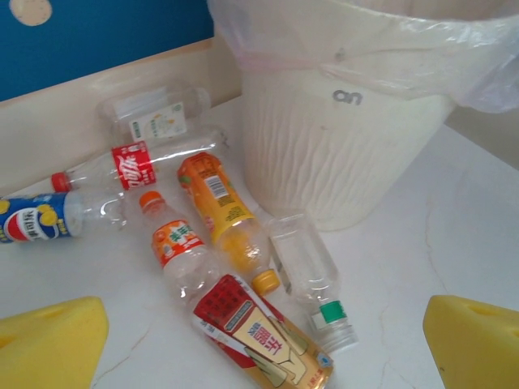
1. A tight bounding box around the red-labelled bottle located at (130, 166) must grow to also include the blue-labelled bottle located at (36, 223). Which side edge has to be pushed outward, the left or right one?
Left
2. Which sits closer to the frame's right border: the orange-labelled bottle located at (215, 198) or the blue-labelled bottle located at (36, 223)?
The orange-labelled bottle
3. Starting at the red-labelled bottle located at (130, 166) in the picture, which direction, left or right, leads horizontally to the orange-labelled bottle located at (215, 198)?
Right
